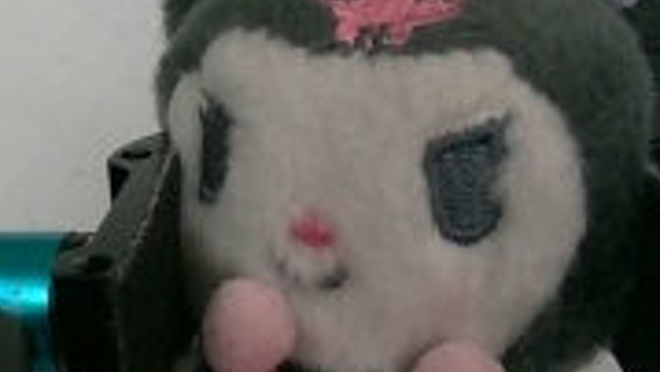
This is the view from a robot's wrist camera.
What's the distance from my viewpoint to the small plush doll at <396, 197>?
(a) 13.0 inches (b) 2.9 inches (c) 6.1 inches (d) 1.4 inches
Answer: b
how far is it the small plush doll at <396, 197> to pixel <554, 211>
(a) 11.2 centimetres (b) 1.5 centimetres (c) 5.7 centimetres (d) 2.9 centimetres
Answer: b
